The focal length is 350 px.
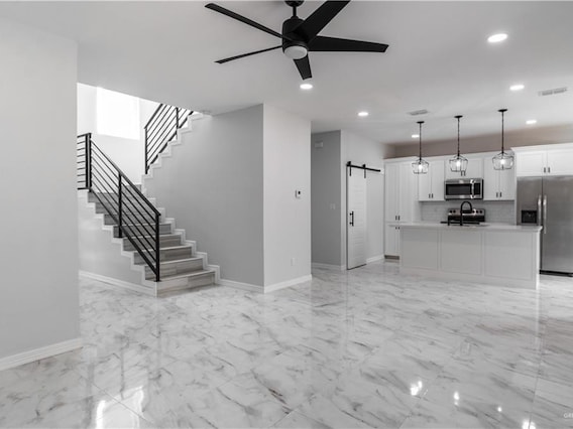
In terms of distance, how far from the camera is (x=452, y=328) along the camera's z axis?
3.61 meters

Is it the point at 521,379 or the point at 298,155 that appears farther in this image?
the point at 298,155

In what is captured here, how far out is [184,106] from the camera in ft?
17.4

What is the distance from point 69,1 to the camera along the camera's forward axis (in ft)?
8.68

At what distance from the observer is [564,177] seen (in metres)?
6.35

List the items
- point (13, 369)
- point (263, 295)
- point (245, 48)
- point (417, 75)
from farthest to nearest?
1. point (263, 295)
2. point (417, 75)
3. point (245, 48)
4. point (13, 369)

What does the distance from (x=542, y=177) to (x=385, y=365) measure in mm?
5894

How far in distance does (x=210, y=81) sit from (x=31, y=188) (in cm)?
220

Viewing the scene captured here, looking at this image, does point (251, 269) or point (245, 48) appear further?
point (251, 269)

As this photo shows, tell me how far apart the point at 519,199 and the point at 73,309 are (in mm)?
7486

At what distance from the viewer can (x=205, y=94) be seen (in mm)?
4697

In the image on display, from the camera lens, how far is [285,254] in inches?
221

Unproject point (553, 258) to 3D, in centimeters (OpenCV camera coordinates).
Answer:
(501, 82, 642)

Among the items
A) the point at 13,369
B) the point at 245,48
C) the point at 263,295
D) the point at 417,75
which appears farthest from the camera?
the point at 263,295

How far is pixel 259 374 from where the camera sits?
270cm

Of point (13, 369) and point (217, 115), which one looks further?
point (217, 115)

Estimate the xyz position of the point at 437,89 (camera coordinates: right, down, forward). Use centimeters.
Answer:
(197, -164, 452)

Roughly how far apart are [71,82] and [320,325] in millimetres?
3356

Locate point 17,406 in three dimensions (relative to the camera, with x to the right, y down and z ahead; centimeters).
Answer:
(-172, 123, 232)

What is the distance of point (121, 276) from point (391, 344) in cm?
431

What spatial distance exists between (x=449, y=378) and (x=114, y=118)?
854 cm

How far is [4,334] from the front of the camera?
9.40 feet

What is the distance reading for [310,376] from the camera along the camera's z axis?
2.66 metres
